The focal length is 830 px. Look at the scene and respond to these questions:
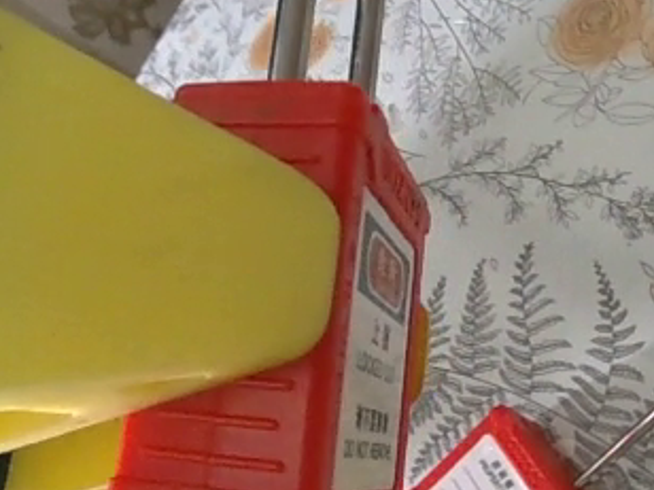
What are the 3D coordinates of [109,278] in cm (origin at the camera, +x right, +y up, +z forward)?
(-1.6, -0.3, 6.4)

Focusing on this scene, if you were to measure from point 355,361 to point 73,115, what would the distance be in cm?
3.3

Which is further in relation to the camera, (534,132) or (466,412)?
(534,132)

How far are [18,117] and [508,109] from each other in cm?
28.1

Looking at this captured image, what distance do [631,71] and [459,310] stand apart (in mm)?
105

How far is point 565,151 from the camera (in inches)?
11.60

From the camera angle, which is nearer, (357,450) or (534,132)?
(357,450)

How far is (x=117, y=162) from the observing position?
2.58 inches

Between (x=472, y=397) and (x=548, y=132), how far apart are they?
0.335 ft

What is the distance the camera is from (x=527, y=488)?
227 millimetres

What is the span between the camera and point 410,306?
0.099 metres

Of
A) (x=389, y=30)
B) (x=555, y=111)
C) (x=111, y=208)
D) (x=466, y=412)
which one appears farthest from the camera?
(x=389, y=30)

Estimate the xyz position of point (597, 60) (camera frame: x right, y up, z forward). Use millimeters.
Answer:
(100, 68, 302)

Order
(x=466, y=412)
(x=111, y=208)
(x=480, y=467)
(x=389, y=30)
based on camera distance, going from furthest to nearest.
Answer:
(x=389, y=30), (x=466, y=412), (x=480, y=467), (x=111, y=208)

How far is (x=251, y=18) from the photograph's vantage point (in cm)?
50.8

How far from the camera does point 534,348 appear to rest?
0.270m

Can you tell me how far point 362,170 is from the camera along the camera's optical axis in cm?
7.8

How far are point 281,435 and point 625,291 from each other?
20.8 cm

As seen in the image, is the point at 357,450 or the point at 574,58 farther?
the point at 574,58

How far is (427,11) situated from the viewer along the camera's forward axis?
15.18 inches

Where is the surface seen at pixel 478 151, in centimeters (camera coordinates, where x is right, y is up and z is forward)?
(6.0, 3.7, 32.5)

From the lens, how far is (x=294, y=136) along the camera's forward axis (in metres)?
0.078
